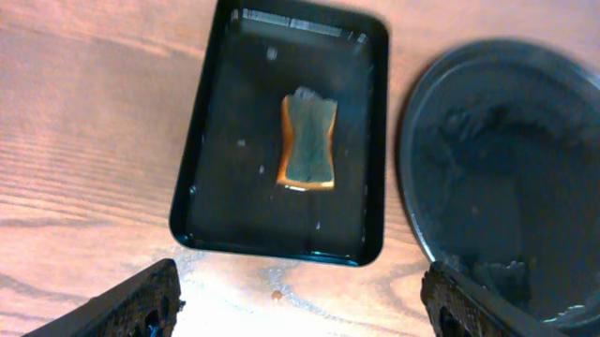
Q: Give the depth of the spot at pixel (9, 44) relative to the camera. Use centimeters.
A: 29.7 cm
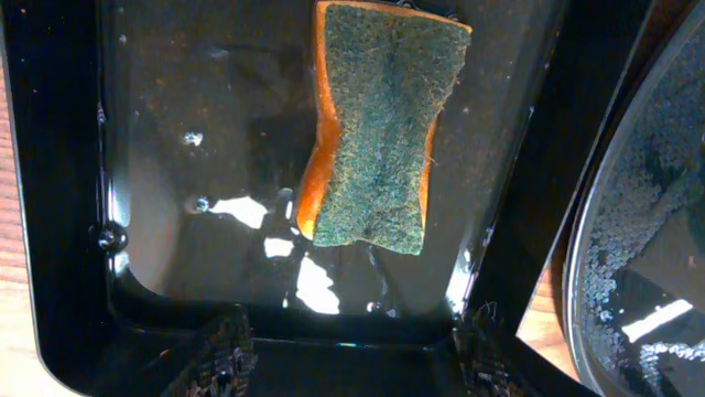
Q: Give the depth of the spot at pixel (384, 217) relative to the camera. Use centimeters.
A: 14.2 cm
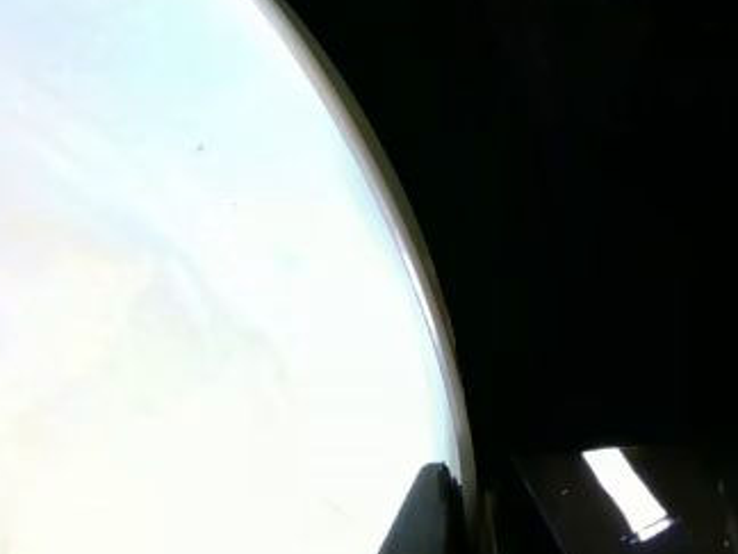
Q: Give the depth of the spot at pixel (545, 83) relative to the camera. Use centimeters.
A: 8.7 cm
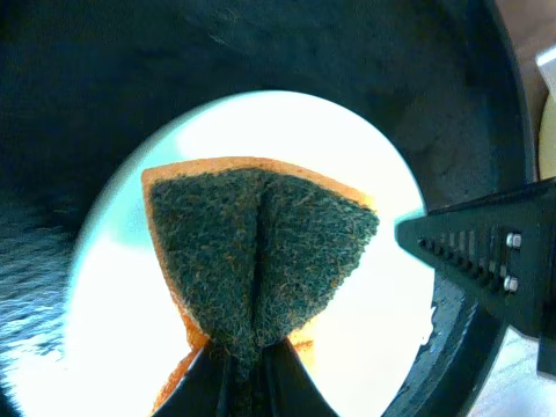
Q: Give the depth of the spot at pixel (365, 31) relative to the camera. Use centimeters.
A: 21.7 cm
